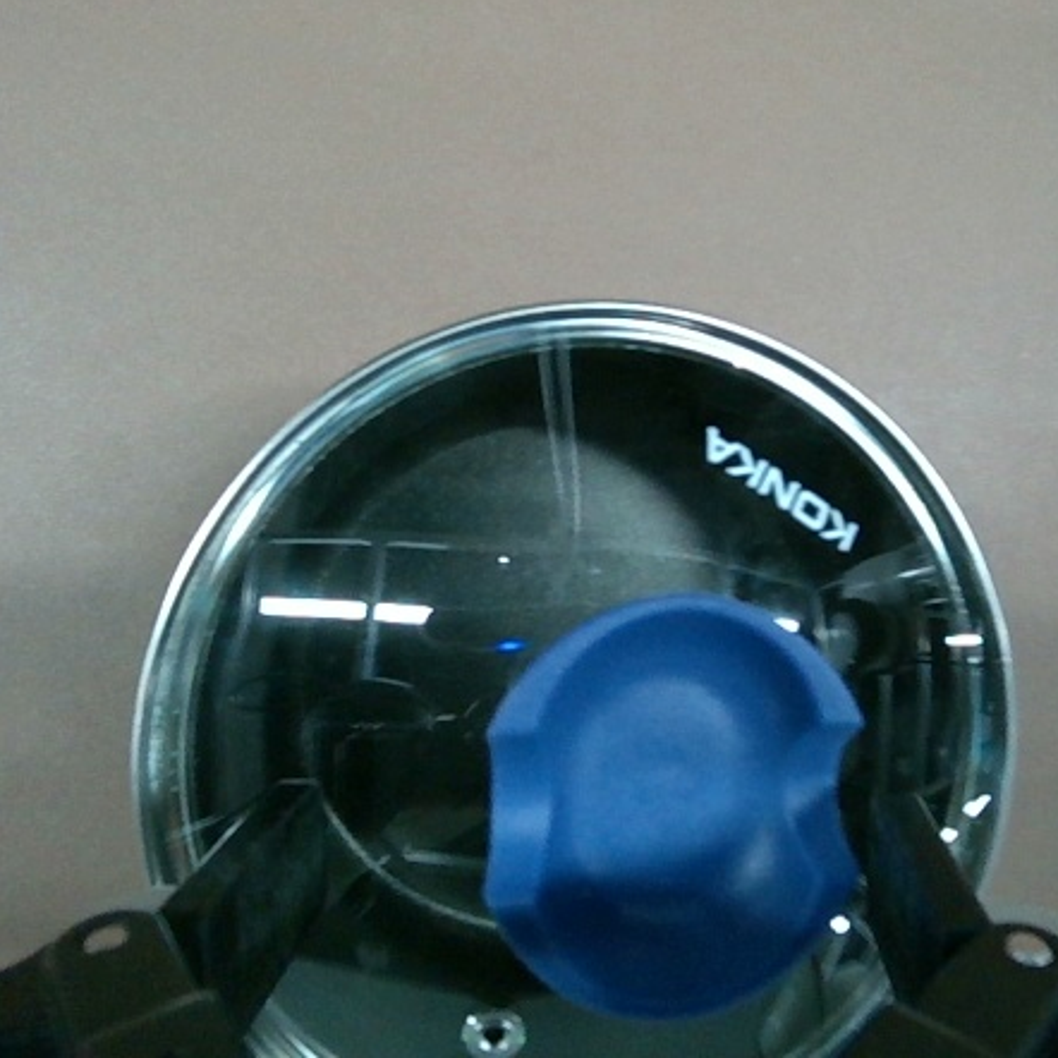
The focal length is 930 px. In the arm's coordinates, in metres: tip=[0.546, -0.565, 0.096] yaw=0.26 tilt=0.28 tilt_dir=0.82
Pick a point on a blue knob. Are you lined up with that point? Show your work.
Blue knob: at (673, 860)
Going straight down, the gripper lands at: (598, 844)
Offset right in the picture ≈ 0.006 m
Offset up in the picture ≈ 0.008 m
Picture right, in the arm's axes = (cos(yaw), sin(yaw)) = (cos(0.26), sin(0.26)) = (0.966, 0.257)
Picture up, in the arm's axes = (-sin(yaw), cos(yaw)) = (-0.257, 0.966)
Move = offset right * picture right + offset up * picture up = 0.006 * (0.966, 0.257) + 0.008 * (-0.257, 0.966) = (0.004, 0.009) m
New position = tip + move = (0.546, -0.565) + (0.004, 0.009) = (0.550, -0.556) m
Distance to move = sqrt(0.004^2 + 0.009^2) = 0.010 m
Lined up (within 0.02 m)? 0.010 < 0.02, so yes
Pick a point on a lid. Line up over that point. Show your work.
Lid: at (534, 470)
Going straight down, the gripper lands at: (598, 844)
Offset right in the picture ≈ -0.006 m
Offset up in the picture ≈ 0.070 m
Picture right, in the arm's axes = (cos(yaw), sin(yaw)) = (cos(0.26), sin(0.26)) = (0.966, 0.257)
Picture up, in the arm's axes = (-sin(yaw), cos(yaw)) = (-0.257, 0.966)
Move = offset right * picture right + offset up * picture up = -0.006 * (0.966, 0.257) + 0.070 * (-0.257, 0.966) = (-0.024, 0.066) m
New position = tip + move = (0.546, -0.565) + (-0.024, 0.066) = (0.522, -0.499) m
Distance to move = sqrt((-0.024)^2 + 0.066^2) = 0.070 m
Already lined up (within 0.02 m)? 0.070 >= 0.02, so no
